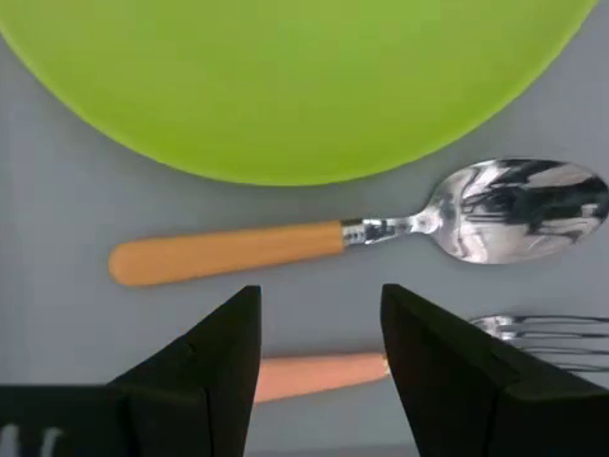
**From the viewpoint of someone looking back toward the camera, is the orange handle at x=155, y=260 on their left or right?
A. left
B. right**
B. right

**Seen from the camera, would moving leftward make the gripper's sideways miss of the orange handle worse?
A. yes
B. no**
B. no

